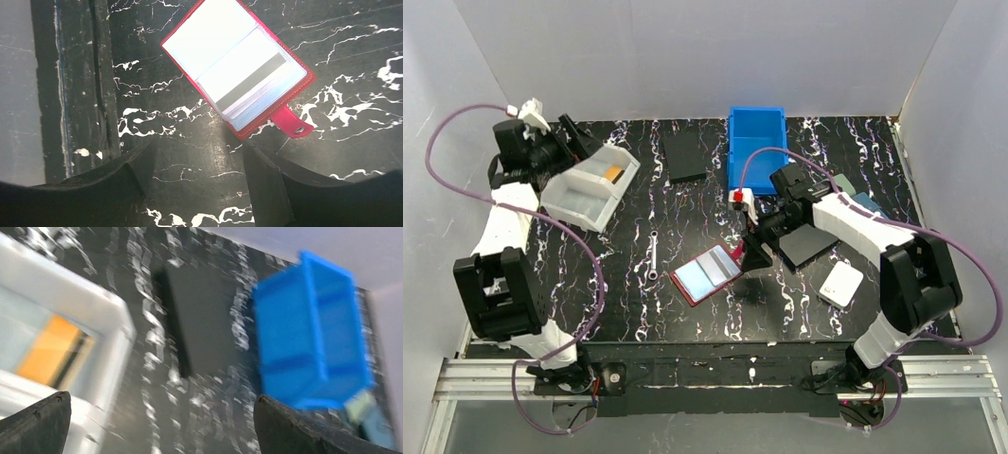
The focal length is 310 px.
<question>sideways move needed to align with the white bin seen at (46, 295)?
(a) 12.1 cm right (b) 12.1 cm left</question>
<answer>b</answer>
<question>Say how far the tool tip is from the orange card seen at (50, 350).
(a) 15.8 cm (b) 23.2 cm</question>
<answer>b</answer>
<question>Find the distance between the white bin seen at (46, 295) and the camera.
(a) 32.2 cm (b) 19.4 cm</question>
<answer>a</answer>
